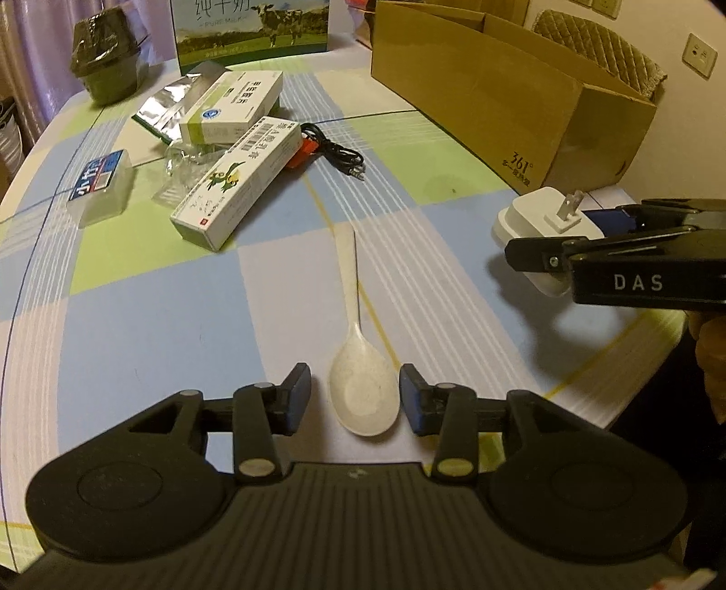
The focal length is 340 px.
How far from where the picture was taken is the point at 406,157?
31.5 centimetres

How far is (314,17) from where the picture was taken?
0.453 m

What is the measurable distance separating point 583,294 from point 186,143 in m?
0.321

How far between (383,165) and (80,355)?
11.58 inches

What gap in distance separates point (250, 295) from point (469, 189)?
212 mm

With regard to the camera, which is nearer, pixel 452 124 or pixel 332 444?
pixel 332 444

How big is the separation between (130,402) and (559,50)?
604 mm

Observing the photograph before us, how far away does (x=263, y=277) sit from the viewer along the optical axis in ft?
0.709

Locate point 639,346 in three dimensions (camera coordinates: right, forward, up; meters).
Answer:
(0.222, 0.197, -0.045)

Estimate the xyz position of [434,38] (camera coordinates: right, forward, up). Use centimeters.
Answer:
(8.4, 29.2, 27.5)

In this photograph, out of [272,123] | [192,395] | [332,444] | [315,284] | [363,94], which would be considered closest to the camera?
[192,395]

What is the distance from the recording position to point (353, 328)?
0.637ft

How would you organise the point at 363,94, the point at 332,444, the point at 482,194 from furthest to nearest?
the point at 363,94 → the point at 482,194 → the point at 332,444

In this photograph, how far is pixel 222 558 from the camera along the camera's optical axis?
36 millimetres

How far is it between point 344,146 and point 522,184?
178 mm

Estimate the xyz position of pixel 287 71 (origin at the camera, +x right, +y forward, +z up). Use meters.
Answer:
(-0.110, 0.448, 0.342)

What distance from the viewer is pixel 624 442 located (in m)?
0.054

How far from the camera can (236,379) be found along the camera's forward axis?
17.4 centimetres

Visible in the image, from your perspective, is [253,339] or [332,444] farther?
[253,339]

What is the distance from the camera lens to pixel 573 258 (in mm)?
115

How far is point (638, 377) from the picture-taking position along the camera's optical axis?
0.592 feet

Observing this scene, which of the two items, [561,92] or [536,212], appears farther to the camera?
[561,92]

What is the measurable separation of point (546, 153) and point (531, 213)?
0.114 m
